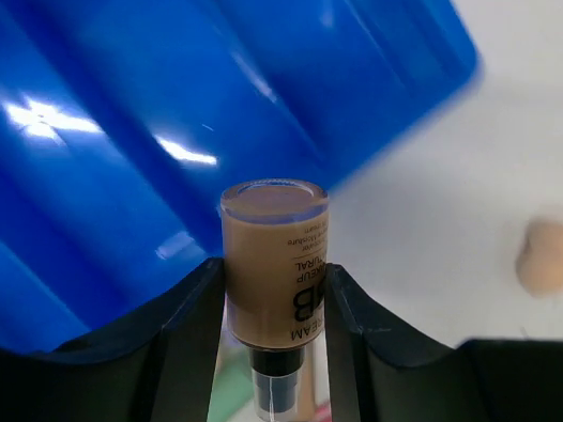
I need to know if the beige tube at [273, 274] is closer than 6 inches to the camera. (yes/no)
yes

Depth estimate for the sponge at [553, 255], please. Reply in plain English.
It's about 11.4 inches away.

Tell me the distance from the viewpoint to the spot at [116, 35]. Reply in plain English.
Looks like 10.4 inches.

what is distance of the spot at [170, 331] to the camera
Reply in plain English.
It's 3.3 inches away.

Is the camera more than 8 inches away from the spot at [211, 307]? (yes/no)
no

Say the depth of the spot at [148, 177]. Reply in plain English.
About 10.8 inches from the camera.

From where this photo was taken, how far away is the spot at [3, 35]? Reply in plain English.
Its depth is about 10.1 inches.

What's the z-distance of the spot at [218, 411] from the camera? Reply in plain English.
11.6 inches.

